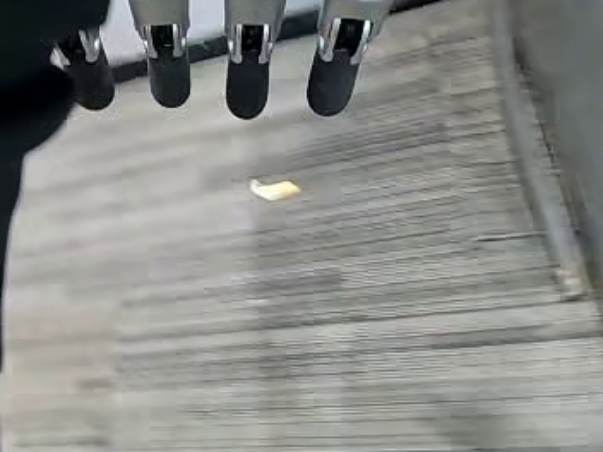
How far off is the spot at (x=179, y=225) from whoever took this picture? Roughly is fine. 79 cm
What is the depth separation between the spot at (x=459, y=432) and the spot at (x=38, y=182), the farther of the two? Roughly is fine. 29 cm
Depth of the spot at (x=365, y=228) from the viewer? Roughly is fine. 72 cm
